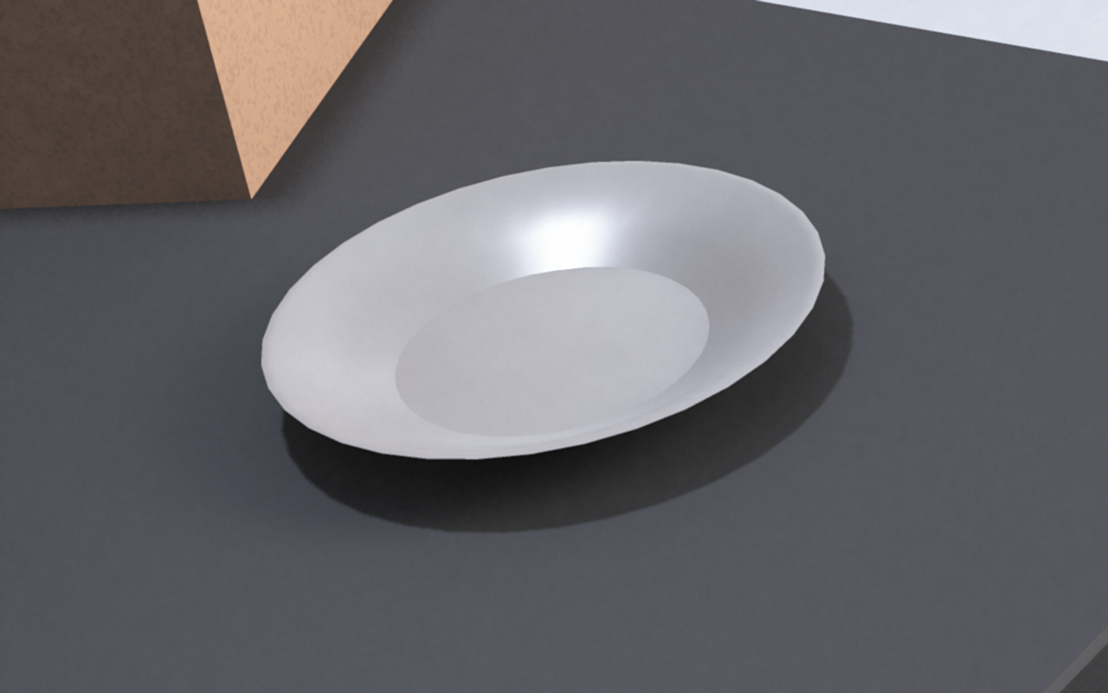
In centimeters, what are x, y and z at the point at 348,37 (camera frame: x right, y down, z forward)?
(-7.7, -11.6, 106.7)

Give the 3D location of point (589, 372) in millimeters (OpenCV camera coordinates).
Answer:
(10, 7, 831)

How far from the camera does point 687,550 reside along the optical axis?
0.75m

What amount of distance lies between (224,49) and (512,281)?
0.486ft

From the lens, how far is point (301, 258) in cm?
93.6

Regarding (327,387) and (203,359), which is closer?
(327,387)

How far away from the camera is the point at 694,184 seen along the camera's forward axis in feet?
2.91

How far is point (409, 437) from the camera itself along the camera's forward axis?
2.632 feet

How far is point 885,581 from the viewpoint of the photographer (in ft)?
2.37

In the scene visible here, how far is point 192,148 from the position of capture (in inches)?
38.44

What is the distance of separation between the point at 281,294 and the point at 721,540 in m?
0.22

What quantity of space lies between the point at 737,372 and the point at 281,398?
13.4cm

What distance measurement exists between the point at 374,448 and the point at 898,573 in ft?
0.50

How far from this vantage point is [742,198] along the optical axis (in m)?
0.87

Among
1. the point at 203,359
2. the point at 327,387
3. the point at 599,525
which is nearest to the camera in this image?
the point at 599,525

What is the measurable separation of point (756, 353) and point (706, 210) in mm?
98

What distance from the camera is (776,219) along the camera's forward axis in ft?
2.81

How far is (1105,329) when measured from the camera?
0.81m

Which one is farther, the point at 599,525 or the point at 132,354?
the point at 132,354

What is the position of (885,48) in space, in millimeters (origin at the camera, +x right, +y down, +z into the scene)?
(116, -104, 990)

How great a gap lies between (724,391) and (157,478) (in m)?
0.17

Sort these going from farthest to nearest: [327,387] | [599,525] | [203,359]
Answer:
[203,359], [327,387], [599,525]
